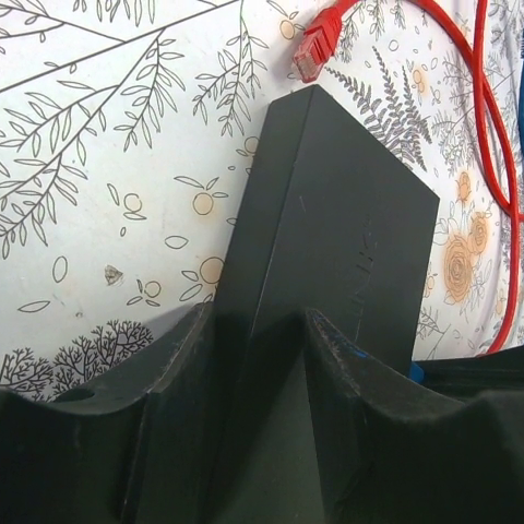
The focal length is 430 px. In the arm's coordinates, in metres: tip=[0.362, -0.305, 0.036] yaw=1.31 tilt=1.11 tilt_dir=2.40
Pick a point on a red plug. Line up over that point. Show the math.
Red plug: pixel (321, 37)
Spot straight below the gripper: (259, 317)
Gap right in the image ≈ 0.023 m
Gap up in the image ≈ 0.107 m
Image right, in the arm's axes = (cos(yaw), sin(yaw)) = (cos(1.31), sin(1.31)) = (0.258, 0.966)
Image up, in the arm's axes = (-sin(yaw), cos(yaw)) = (-0.966, 0.258)
Move = gap right * image right + gap up * image up = 0.023 * (0.258, 0.966) + 0.107 * (-0.966, 0.258) = (-0.097, 0.050) m
New position = tip + move = (0.362, -0.305) + (-0.097, 0.050) = (0.265, -0.255) m
Length of the move = sqrt((-0.097)^2 + 0.050^2) = 0.109 m
Lined up already (within 0.02 m)? 0.109 >= 0.02, so no
